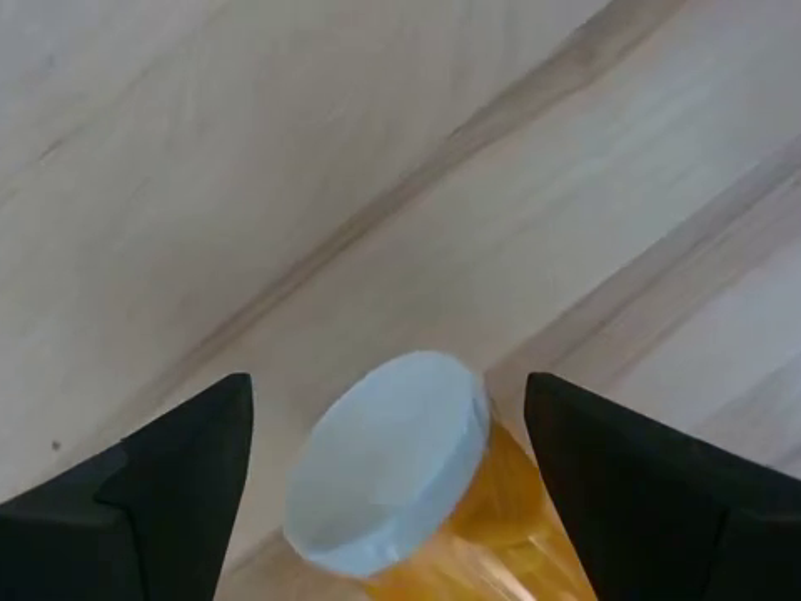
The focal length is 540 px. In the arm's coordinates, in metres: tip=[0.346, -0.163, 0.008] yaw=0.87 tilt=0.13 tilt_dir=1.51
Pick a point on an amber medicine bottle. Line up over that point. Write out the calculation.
Amber medicine bottle: at (498, 526)
Where the gripper would land: (393, 400)
Offset right in the picture ≈ 0.019 m
Offset up in the picture ≈ -0.022 m
Picture right, in the arm's axes = (cos(yaw), sin(yaw)) = (cos(0.87), sin(0.87)) = (0.645, 0.764)
Picture up, in the arm's axes = (-sin(yaw), cos(yaw)) = (-0.764, 0.645)
Move = offset right × picture right + offset up × picture up = 0.019 × (0.645, 0.764) + (-0.022) × (-0.764, 0.645) = (0.029, 0.000) m
Goal = tip + move = (0.346, -0.163) + (0.029, 0.000) = (0.375, -0.163) m
Distance to move = √(0.029² + 0.000²) = 0.029 m
Lined up before moving (within 0.02 m)? 0.029 ≥ 0.02, so no
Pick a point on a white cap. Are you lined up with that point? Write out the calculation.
White cap: at (387, 464)
Where the gripper would land: (393, 400)
Offset right in the picture ≈ -0.003 m
Offset up in the picture ≈ -0.008 m
Picture right, in the arm's axes = (cos(yaw), sin(yaw)) = (cos(0.87), sin(0.87)) = (0.645, 0.764)
Picture up, in the arm's axes = (-sin(yaw), cos(yaw)) = (-0.764, 0.645)
Move = offset right × picture right + offset up × picture up = -0.003 × (0.645, 0.764) + (-0.008) × (-0.764, 0.645) = (0.004, -0.007) m
Goal = tip + move = (0.346, -0.163) + (0.004, -0.007) = (0.350, -0.170) m
Distance to move = √(0.004² + (-0.007)²) = 0.008 m
Lined up (within 0.02 m)? 0.008 < 0.02, so yes
